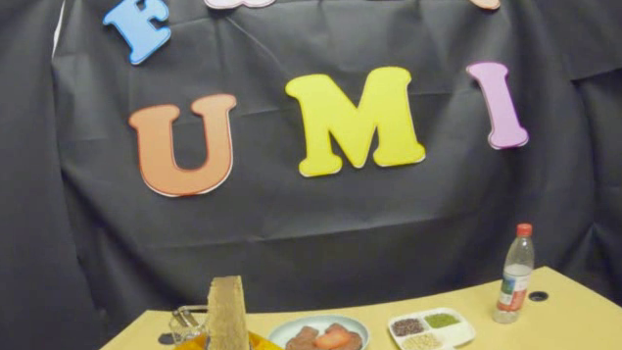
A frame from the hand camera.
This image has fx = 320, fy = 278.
What's the distance between the spot at (352, 282) and the white divided dish @ (463, 333)? (Unit: m) Roughly is fine.
Answer: 0.39 m
what is distance of the white divided dish @ (463, 333) to the camera
(Unit: m) Roughly is fine.
Answer: 0.48 m
What's the range from the camera to the spot at (217, 107)? (Unit: m) Roughly is fine.
Answer: 0.84 m
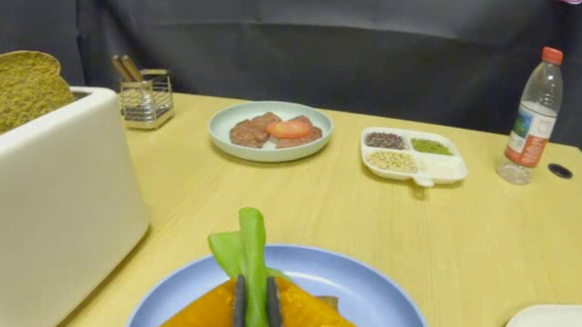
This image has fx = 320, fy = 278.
What's the distance between the spot at (187, 192) and the spot at (42, 50)? (Unit: m) Roughly is fine.
Answer: 0.76 m
what is distance of the spot at (75, 60) to the camera
(Unit: m) Roughly is fine.
Answer: 0.74 m
What's the range from the camera to the spot at (281, 90)? (Unit: m) Roughly is fine.
Answer: 0.77 m
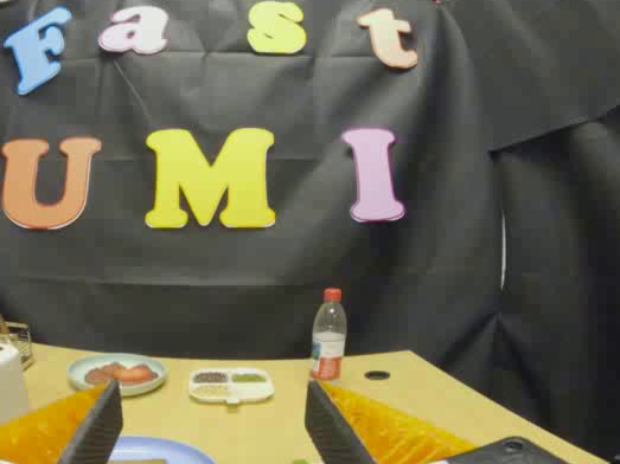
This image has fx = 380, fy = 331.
What's the distance between the spot at (273, 252) and the bottle @ (328, 335)? (Unit: m) Roughly is fine.
Answer: 0.39 m
what is distance of the bottle @ (328, 335) to the camera
(Unit: m) Roughly is fine.
Answer: 0.67 m
What's the range from the camera to the spot at (267, 203)? (Unit: m) Roughly is fine.
Answer: 1.02 m
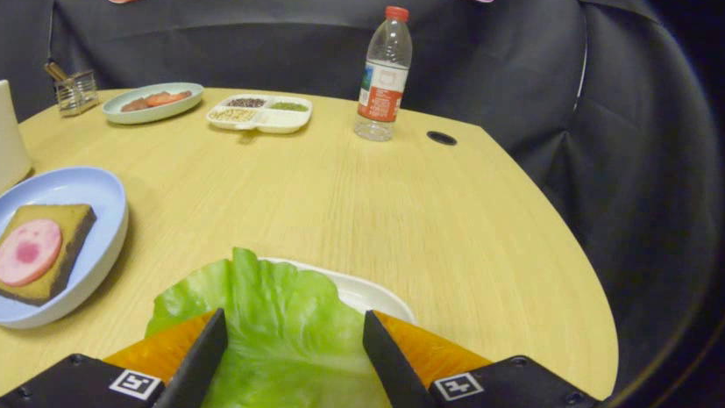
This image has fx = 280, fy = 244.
What's the distance between the lettuce leaf @ (280, 341) and the blue plate @ (103, 196)? (Unit: m) Roughly is fine.
Answer: 0.23 m
what is distance of the spot at (400, 112) to the camera
(Unit: m) Roughly is fine.
Answer: 0.59 m
What's the range from the camera to the lettuce leaf @ (280, 341)? (Unit: m) Roughly is fine.
Answer: 0.13 m
